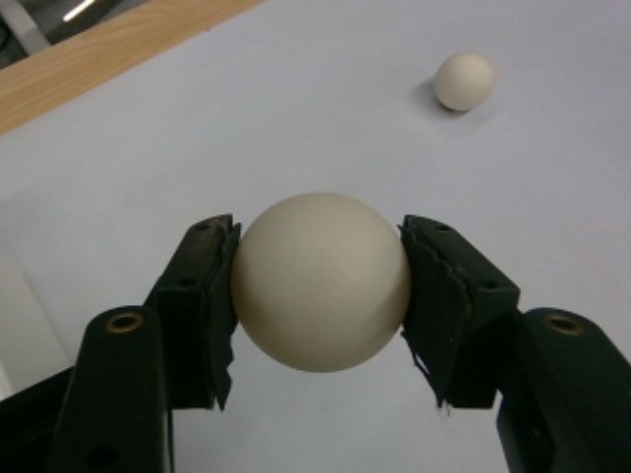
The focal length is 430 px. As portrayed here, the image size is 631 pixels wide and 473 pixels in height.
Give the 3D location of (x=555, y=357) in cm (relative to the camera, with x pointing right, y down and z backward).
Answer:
(3.4, 1.7, -6.4)

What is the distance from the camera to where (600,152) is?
0.32 metres

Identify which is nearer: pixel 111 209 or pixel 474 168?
pixel 111 209

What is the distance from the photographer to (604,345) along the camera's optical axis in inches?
2.65

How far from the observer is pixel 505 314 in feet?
0.24

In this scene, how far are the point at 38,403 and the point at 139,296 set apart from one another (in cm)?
19.2

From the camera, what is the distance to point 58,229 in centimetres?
26.0

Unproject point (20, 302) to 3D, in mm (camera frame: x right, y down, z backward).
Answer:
(-146, 33, -199)

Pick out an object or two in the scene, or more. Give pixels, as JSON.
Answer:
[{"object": "cream ball", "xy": [320, 282]}]

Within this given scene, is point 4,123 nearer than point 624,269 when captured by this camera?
No

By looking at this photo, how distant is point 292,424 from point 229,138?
0.636 ft

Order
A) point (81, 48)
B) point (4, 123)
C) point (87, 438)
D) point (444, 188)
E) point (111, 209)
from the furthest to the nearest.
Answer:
point (81, 48)
point (4, 123)
point (444, 188)
point (111, 209)
point (87, 438)

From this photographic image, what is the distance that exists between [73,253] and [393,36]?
0.30 m

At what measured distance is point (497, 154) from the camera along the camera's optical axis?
1.027 ft

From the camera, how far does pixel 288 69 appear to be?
1.118 feet

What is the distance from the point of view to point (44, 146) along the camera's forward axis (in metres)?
0.29

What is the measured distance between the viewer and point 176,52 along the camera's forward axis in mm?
343

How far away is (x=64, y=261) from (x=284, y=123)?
17.6 centimetres
